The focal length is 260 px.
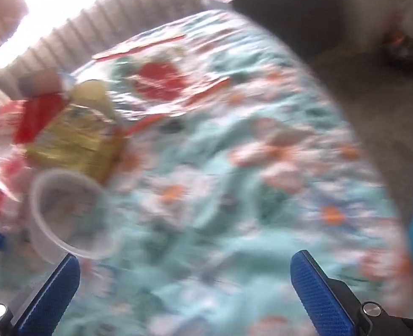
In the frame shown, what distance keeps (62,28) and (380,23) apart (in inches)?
80.33

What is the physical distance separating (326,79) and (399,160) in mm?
558

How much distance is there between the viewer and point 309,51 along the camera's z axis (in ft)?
3.26

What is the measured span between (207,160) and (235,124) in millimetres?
44

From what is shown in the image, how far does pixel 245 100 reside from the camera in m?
0.25

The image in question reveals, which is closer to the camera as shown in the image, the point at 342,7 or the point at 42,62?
the point at 342,7

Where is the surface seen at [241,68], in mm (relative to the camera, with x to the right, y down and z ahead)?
(42, -115, 287)

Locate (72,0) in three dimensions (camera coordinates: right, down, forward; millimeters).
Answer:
(-978, -1298, 1496)

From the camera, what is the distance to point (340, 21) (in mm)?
913

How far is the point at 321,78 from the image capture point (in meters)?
1.09

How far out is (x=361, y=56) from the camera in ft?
3.50

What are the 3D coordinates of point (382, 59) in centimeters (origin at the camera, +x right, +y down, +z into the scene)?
(97.5, -61.1, 110.4)

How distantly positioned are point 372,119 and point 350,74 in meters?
0.35

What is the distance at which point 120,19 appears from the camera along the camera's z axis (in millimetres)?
1772

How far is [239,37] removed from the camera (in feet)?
1.10

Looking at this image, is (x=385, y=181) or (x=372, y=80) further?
(x=372, y=80)

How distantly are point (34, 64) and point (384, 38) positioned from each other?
2280 millimetres

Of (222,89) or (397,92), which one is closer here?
(222,89)

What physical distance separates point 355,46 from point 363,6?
0.708 ft

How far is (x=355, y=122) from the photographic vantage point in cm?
88.1

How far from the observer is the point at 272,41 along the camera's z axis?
1.020 ft

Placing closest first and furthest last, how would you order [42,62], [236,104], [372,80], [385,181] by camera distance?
[236,104], [385,181], [372,80], [42,62]

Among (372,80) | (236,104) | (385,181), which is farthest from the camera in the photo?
(372,80)
